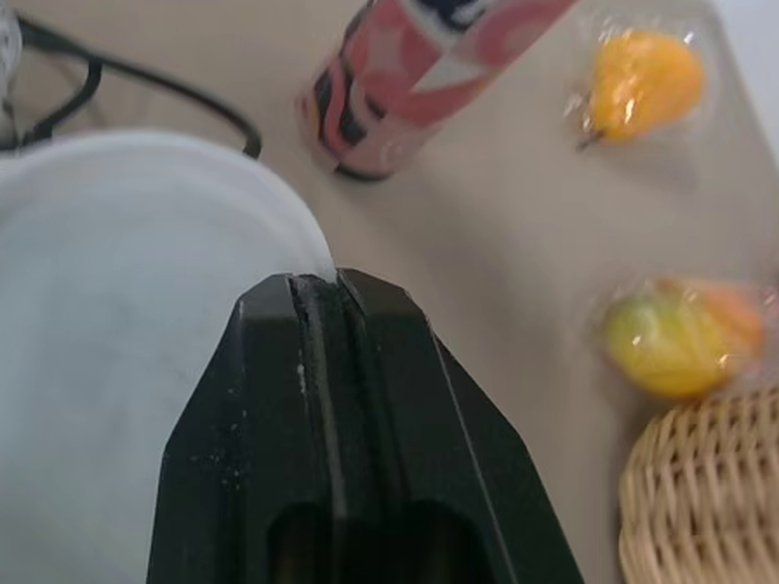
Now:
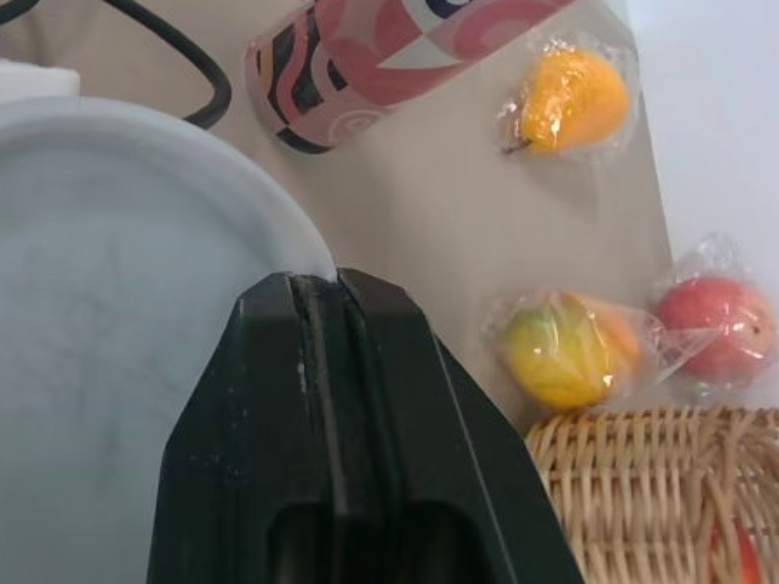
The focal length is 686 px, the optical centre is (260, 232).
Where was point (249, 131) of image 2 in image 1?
[306, 173]
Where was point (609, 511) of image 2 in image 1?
[740, 497]
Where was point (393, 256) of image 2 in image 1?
[470, 267]
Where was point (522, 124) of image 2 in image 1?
[591, 116]
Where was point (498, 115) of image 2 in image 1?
[565, 112]
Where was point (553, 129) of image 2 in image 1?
[626, 115]
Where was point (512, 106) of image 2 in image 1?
[577, 101]
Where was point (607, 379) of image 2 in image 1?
[722, 360]
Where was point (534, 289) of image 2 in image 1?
[633, 279]
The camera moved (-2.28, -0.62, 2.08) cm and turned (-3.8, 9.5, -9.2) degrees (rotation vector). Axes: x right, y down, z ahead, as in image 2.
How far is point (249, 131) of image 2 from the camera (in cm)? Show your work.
Same point in image 1: (306, 173)
Lens distortion: small
Corrected for the turn = (306, 173) rotated by (3.8, -9.5, 9.2) degrees = (205, 126)
Disparity in x = 205 - 249 = -44 px
Pixels from centre = 205 - 260 = -55 px
Depth = (focal length * move right - pixels from centre * move ahead) / disparity = (686 * (-2.28) - (-55) * 2.08) / (-44) = (-1564.08 - (-114.4)) / (-44) = -1449.68 / (-44) = 32.9 cm
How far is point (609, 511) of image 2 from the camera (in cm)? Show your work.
Same point in image 1: (740, 497)
Lens distortion: small
Corrected for the turn = (740, 497) rotated by (3.8, -9.5, 9.2) degrees = (540, 482)
Disparity in x = 540 - 609 = -69 px
Pixels from centre = 540 - 260 = 280 px
Depth = (focal length * move right - pixels from centre * move ahead) / disparity = (686 * (-2.28) - 280 * 2.08) / (-69) = (-1564.08 - 582.4) / (-69) = -2146.48 / (-69) = 31.1 cm
